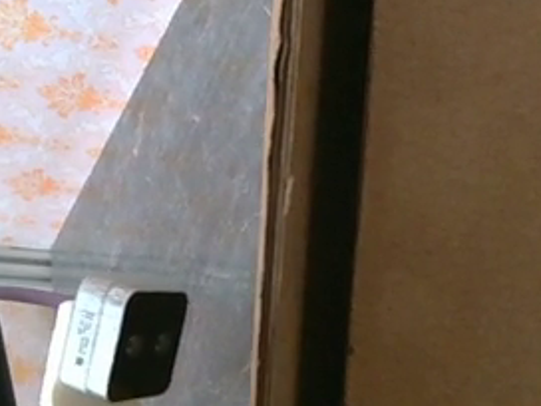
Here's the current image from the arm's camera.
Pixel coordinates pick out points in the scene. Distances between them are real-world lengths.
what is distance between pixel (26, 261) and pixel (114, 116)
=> That's roughly 261 mm.
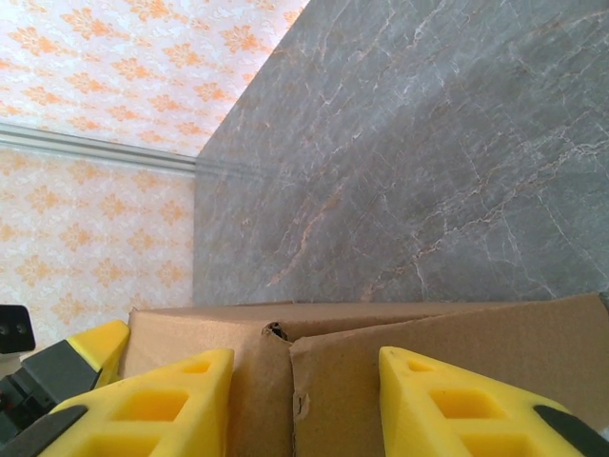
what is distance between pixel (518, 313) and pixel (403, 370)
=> That's roughly 74 mm.
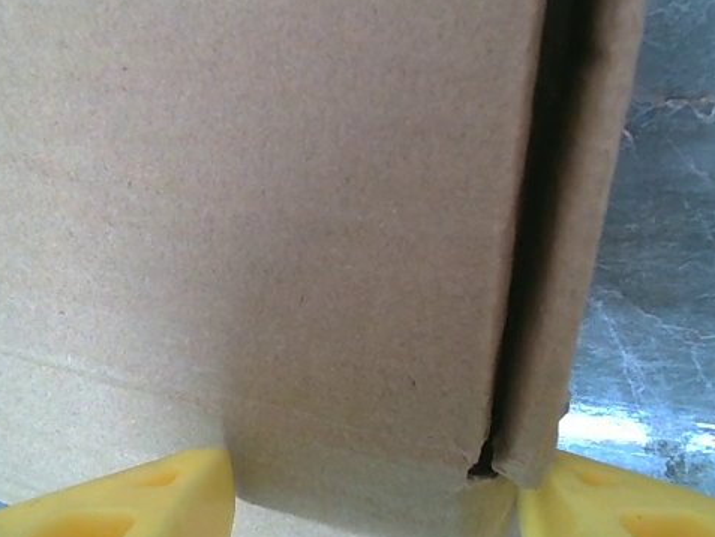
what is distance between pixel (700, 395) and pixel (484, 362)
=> That's roughly 72 mm.
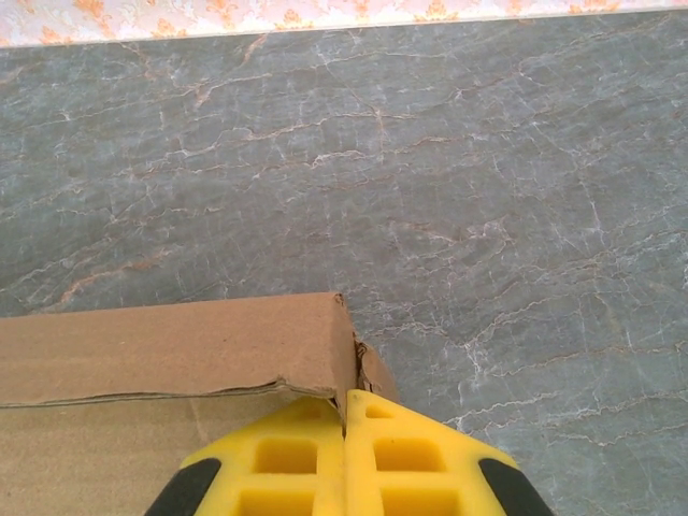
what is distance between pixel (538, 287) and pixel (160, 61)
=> That's roughly 404 mm.
